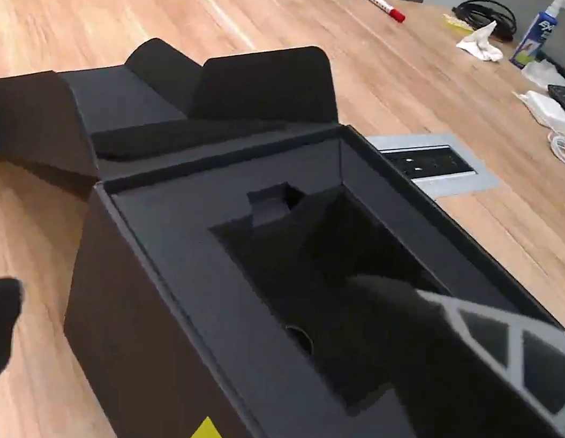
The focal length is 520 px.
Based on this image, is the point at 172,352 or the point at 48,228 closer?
the point at 172,352

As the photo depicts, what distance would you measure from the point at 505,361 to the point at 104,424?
321mm

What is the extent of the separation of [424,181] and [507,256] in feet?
0.445

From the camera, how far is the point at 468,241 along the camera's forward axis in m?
0.369

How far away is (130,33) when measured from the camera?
2.301 ft

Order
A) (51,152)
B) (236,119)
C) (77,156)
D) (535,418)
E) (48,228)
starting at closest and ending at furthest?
(535,418) < (77,156) < (51,152) < (48,228) < (236,119)

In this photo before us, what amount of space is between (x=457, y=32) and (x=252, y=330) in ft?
4.063

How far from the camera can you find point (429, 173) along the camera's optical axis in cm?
73.1

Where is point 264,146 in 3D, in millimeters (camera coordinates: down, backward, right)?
(-49, -361, -9)

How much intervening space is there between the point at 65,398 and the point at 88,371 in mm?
23

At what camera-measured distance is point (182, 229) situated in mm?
285

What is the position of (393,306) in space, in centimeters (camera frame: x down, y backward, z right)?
(1.7, -10.4, 2.2)

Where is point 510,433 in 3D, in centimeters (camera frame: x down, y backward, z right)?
(3.0, -7.4, 3.2)

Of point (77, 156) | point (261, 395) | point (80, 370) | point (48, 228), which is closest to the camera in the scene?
point (261, 395)

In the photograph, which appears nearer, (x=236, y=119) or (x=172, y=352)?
(x=172, y=352)

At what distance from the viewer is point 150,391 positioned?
0.911 feet

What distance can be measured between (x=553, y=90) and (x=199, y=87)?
3.193 feet

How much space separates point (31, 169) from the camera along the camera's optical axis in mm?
457

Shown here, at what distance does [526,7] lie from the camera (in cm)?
143.3

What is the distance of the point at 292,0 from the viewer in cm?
103.3

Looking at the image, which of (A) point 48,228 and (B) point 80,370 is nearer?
(B) point 80,370

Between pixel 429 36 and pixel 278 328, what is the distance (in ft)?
3.529

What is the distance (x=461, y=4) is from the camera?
1.452m
